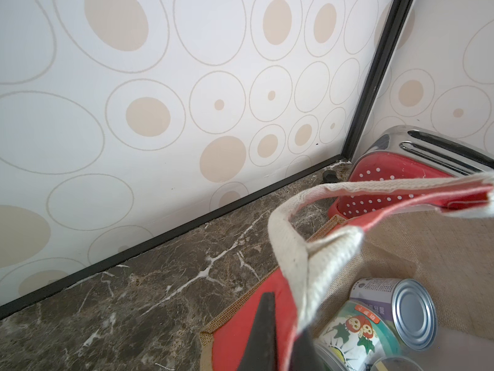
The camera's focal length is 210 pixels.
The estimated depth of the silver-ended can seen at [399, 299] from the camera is 25.0 cm.
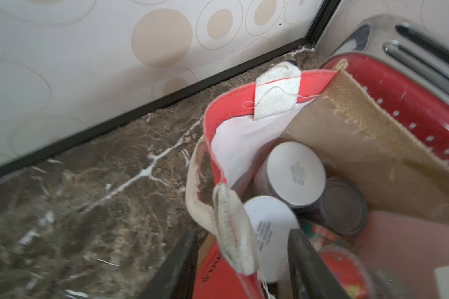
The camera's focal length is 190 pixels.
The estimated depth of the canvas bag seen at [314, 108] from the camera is 23.4 cm.
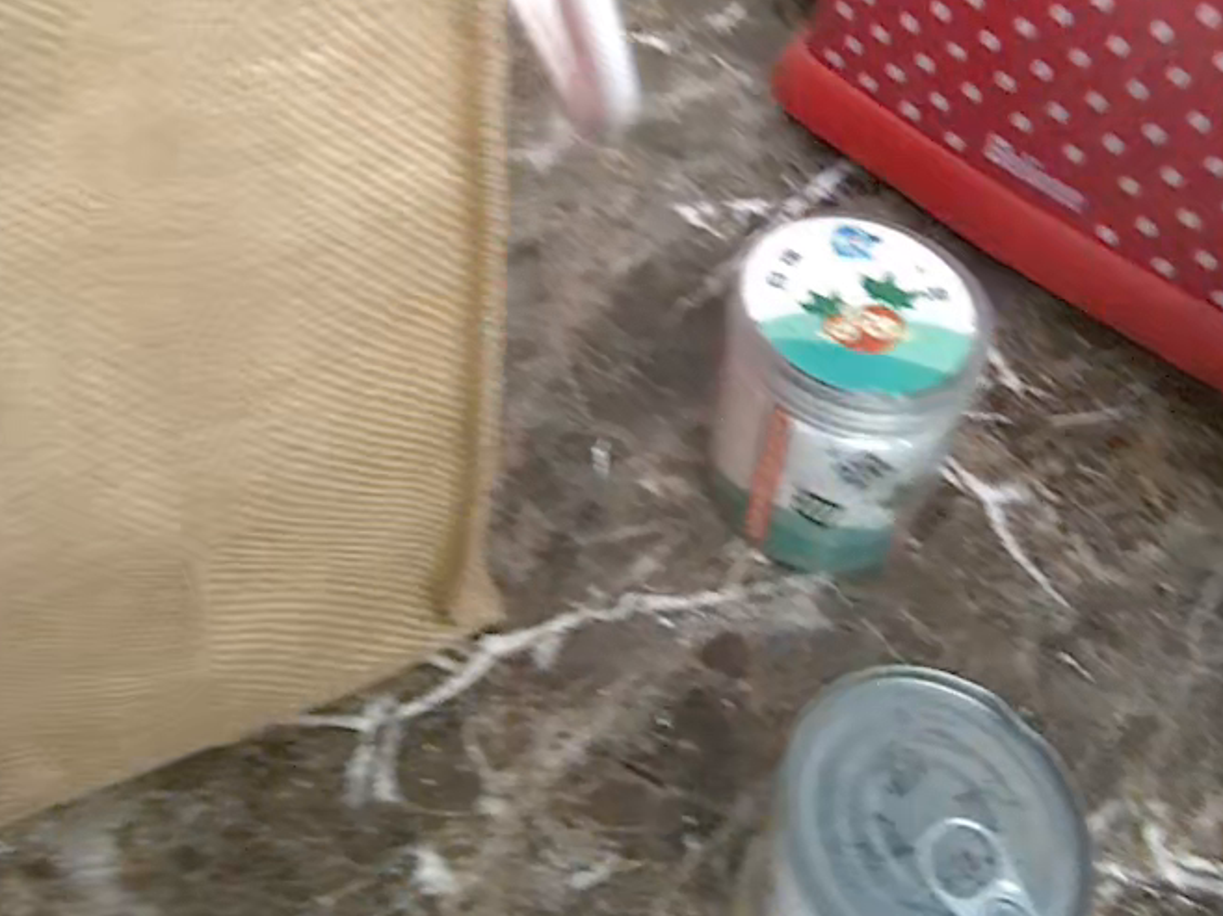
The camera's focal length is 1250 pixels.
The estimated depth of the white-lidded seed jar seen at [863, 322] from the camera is 40.0 cm.
